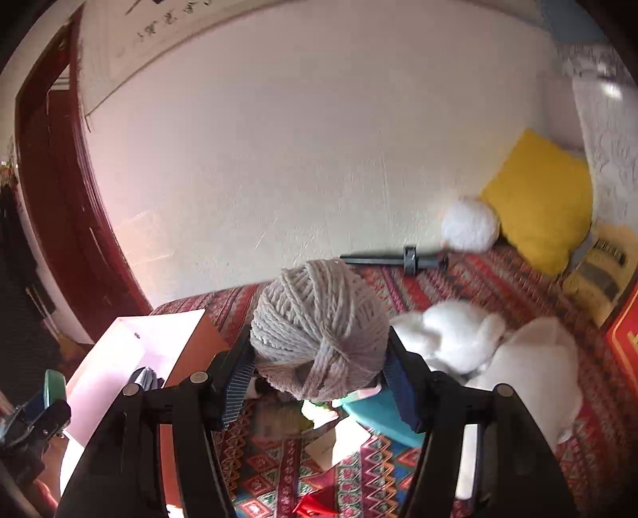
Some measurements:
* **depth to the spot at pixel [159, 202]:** 70 centimeters
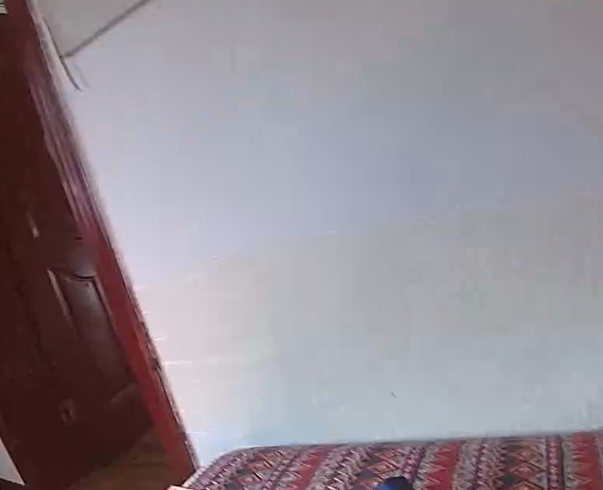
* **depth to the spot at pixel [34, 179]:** 163 centimeters
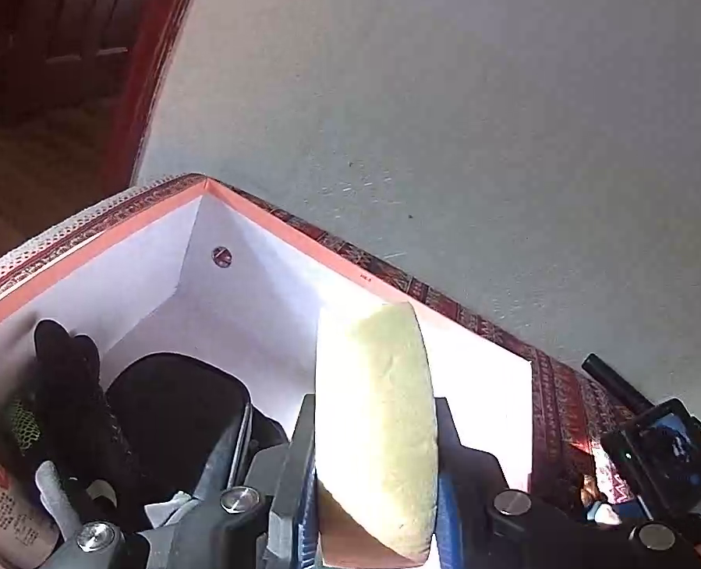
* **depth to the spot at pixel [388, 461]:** 9 centimeters
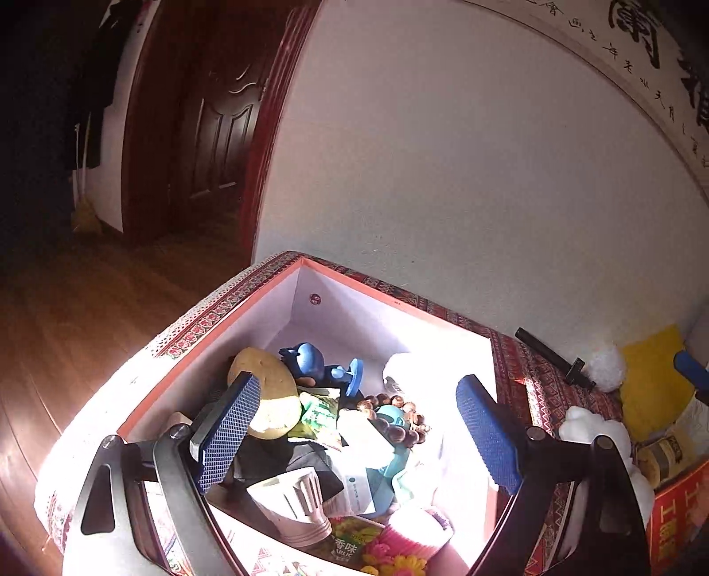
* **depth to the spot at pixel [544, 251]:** 59 centimeters
